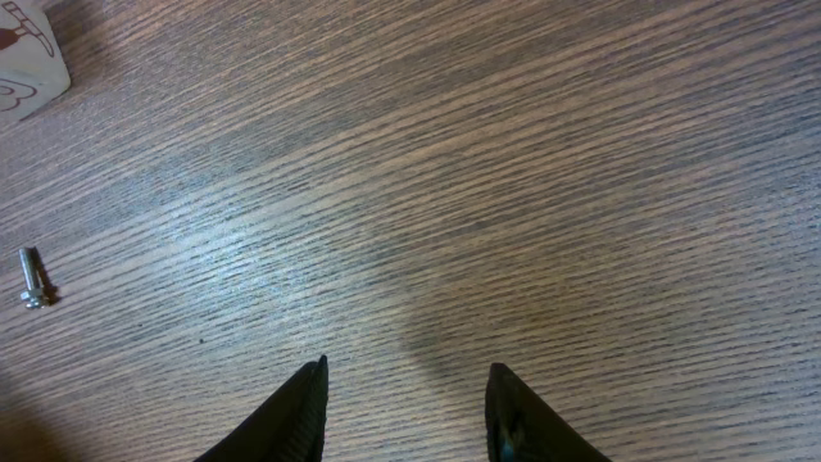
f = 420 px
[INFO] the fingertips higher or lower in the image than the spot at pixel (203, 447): higher
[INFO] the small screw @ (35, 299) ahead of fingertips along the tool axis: 2.0 in
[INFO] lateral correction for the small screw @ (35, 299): left
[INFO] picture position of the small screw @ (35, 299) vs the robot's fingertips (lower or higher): higher
